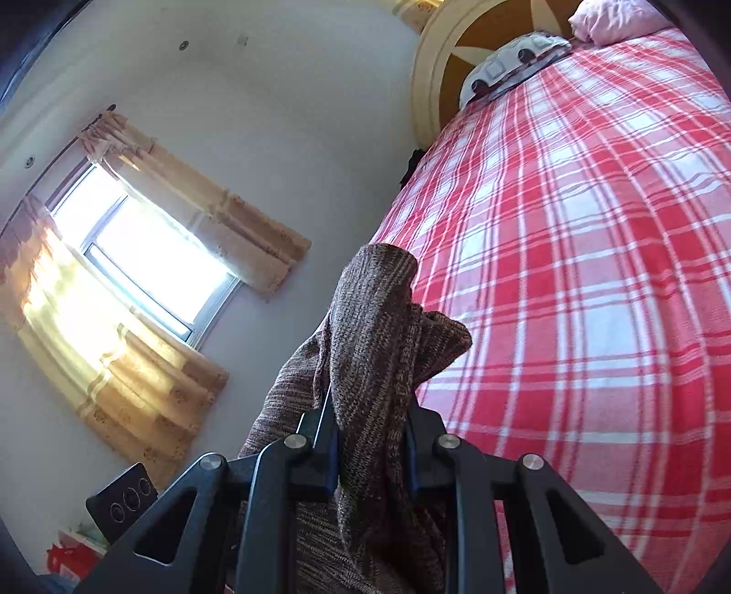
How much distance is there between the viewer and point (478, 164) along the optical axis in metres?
0.57

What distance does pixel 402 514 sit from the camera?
72 mm

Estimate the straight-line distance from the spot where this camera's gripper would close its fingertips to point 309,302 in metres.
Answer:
1.55

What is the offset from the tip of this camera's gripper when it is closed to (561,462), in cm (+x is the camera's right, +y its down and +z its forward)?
(12.3, 6.0, 0.1)

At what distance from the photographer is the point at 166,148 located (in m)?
1.19

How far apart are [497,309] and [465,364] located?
6.5cm

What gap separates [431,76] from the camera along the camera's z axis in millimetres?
1132

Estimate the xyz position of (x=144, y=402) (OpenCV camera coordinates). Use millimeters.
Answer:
(-1163, 466, 1049)

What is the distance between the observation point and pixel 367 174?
2.04m

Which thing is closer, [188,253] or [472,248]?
[472,248]

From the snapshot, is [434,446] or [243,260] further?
[243,260]

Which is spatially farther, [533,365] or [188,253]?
[188,253]

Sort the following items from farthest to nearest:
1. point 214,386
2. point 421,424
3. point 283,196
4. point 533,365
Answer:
point 283,196 > point 214,386 > point 533,365 > point 421,424

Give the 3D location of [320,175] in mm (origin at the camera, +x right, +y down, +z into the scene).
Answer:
(-347, -972, 1797)

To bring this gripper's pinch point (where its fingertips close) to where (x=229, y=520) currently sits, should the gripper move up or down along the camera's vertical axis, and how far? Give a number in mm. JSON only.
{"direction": "down", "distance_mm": 19}

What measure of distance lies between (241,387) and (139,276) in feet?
3.08

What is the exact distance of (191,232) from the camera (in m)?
1.29

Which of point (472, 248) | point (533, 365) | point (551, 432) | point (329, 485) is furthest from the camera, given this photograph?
point (472, 248)

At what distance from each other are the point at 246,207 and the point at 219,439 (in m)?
1.34

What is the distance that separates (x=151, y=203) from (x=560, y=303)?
1.83 m

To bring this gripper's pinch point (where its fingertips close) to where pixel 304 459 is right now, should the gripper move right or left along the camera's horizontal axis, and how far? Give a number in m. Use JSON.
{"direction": "left", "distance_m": 0.020}

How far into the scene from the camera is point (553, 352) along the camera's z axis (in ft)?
0.59

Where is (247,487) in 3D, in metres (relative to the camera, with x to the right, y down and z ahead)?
(-0.033, 0.048, 0.061)

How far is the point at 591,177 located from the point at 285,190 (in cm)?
174.7

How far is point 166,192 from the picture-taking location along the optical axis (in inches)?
46.98

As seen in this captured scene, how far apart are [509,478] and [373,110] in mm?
2062

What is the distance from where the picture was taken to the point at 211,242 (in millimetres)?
1344
